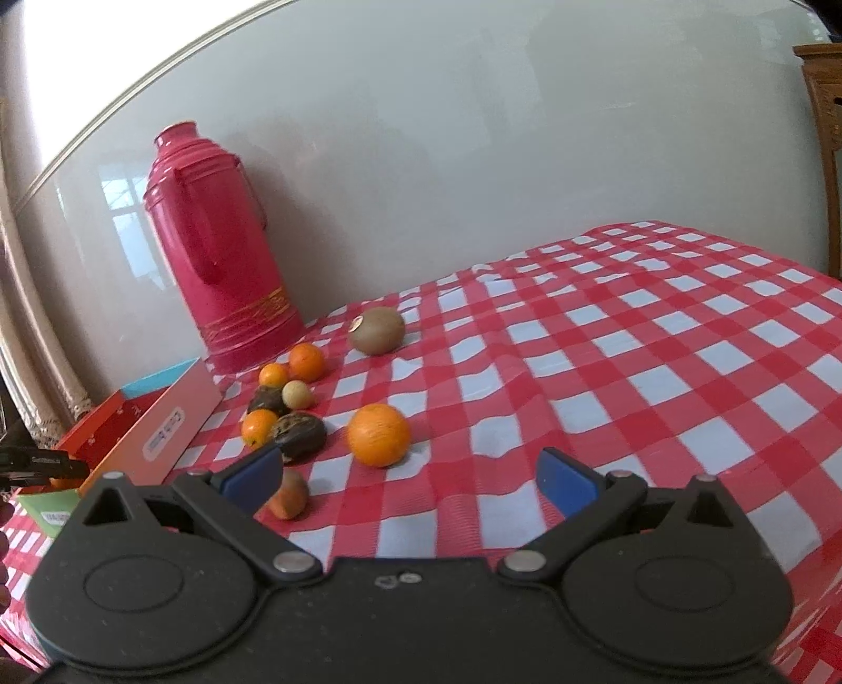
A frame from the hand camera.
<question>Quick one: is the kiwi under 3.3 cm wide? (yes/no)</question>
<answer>No</answer>
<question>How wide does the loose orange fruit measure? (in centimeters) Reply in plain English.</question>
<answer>roughly 3.9 cm</answer>
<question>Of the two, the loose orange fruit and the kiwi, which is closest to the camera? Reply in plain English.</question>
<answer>The loose orange fruit is the nearer one.</answer>
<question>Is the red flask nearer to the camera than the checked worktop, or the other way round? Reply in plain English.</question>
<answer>The nearer one is the checked worktop.</answer>
